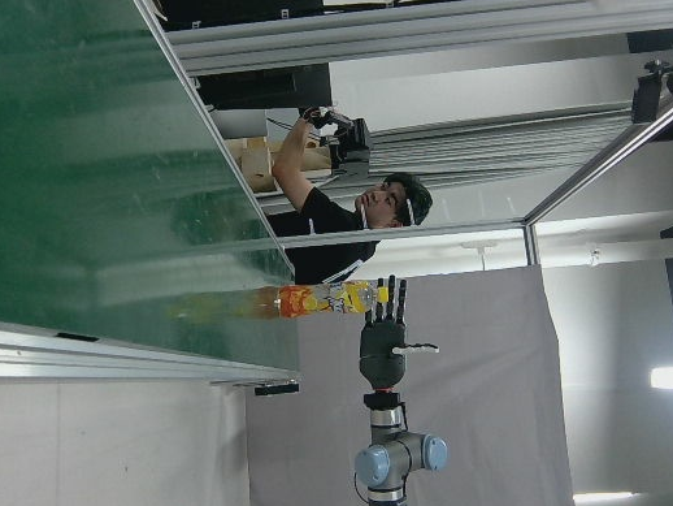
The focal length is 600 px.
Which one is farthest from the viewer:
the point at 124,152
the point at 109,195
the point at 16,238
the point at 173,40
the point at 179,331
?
the point at 173,40

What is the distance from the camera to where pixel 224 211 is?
72.4 cm

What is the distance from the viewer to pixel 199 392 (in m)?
1.290

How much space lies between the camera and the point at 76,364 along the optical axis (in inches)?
11.76

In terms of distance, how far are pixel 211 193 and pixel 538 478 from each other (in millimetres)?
1500

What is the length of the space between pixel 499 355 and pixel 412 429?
342 mm

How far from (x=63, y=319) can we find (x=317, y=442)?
1.620 m

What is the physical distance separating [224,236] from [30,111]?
1.486 feet

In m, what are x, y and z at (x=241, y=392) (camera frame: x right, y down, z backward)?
(-0.283, 0.412, -1.767)

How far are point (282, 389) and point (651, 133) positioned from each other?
1013 millimetres

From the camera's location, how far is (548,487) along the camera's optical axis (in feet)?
5.748

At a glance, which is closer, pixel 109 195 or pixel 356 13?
pixel 109 195

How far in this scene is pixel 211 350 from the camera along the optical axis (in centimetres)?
58.6

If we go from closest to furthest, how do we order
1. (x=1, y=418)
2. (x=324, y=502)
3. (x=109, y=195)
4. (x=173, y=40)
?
1. (x=109, y=195)
2. (x=1, y=418)
3. (x=173, y=40)
4. (x=324, y=502)

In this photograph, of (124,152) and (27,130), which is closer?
(27,130)

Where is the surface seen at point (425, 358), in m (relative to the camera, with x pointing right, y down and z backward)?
(0.268, 0.318, -1.830)

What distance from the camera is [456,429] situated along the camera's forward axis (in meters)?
1.787

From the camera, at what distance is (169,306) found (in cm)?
45.1

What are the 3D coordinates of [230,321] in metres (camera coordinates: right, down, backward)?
(-0.126, 0.082, -0.707)

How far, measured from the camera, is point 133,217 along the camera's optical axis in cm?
38.2

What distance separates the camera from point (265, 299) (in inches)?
40.92

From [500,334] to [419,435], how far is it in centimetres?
54.4
